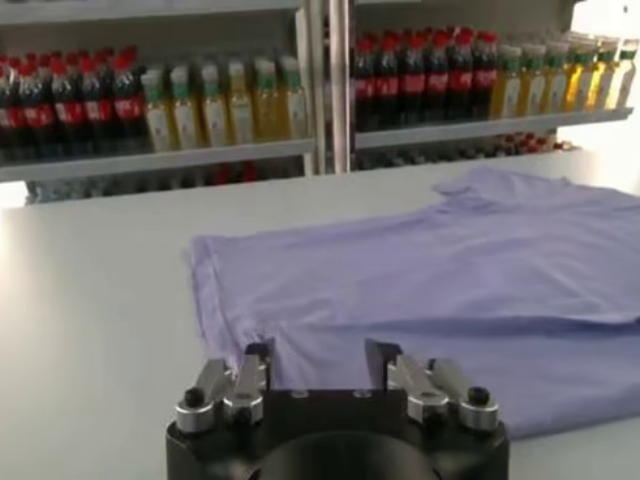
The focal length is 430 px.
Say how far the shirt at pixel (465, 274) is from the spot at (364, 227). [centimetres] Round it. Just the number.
13
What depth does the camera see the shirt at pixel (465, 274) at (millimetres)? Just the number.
407
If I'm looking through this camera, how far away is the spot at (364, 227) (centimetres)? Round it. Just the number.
50
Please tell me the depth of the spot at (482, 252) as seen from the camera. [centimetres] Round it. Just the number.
45
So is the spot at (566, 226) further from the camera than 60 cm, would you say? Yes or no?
No
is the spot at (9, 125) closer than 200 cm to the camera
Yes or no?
Yes
